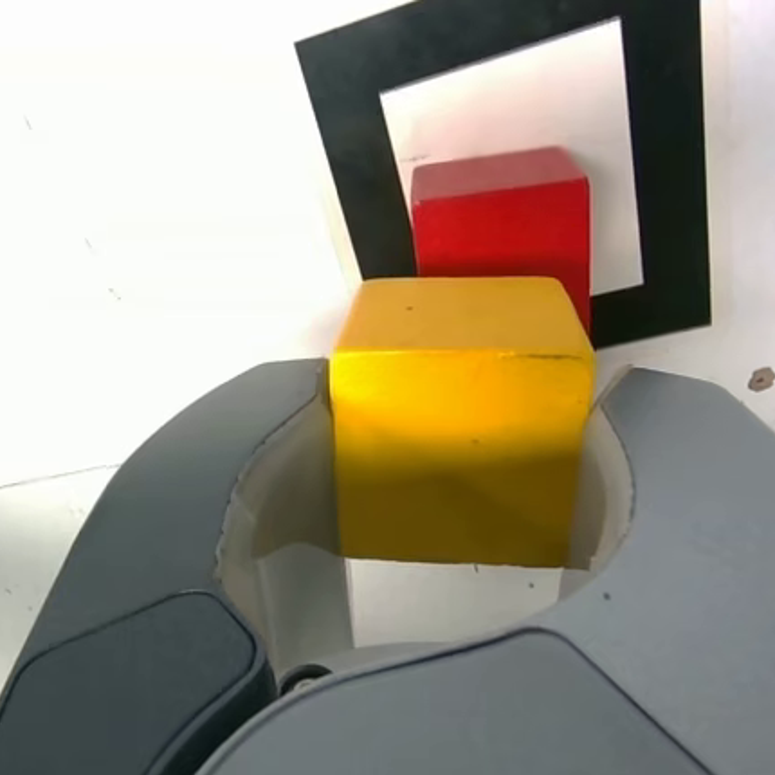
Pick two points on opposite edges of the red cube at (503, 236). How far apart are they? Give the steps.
True size: about 4.1 cm
Endpoints: (413, 236), (592, 236)
Size in pixels = 592 - 413 = 179 px
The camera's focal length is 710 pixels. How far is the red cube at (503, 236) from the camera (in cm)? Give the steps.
Depth = focal length * true size / size in pixels = 710 * 4.1 / 179 = 16.3 cm
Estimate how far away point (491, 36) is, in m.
0.177
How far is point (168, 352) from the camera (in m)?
0.233
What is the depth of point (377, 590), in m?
0.279
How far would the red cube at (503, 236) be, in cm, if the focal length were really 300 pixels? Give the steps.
Depth = focal length * true size / size in pixels = 300 * 4.1 / 179 = 6.9 cm
